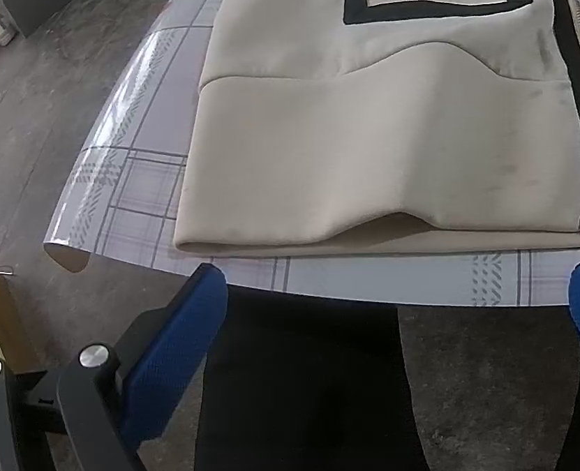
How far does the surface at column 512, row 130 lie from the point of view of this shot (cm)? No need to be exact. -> 17 centimetres
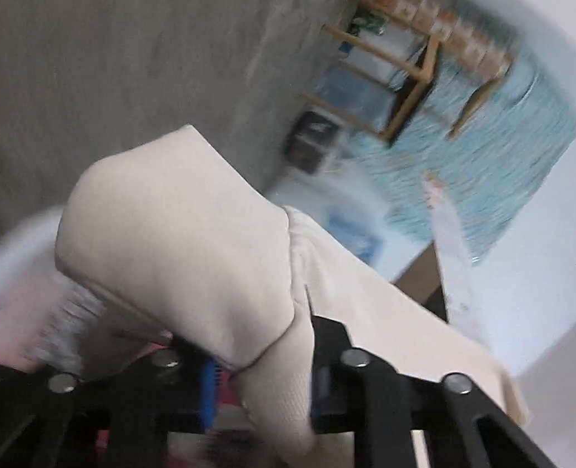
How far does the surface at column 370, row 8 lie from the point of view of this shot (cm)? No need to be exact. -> 127 centimetres
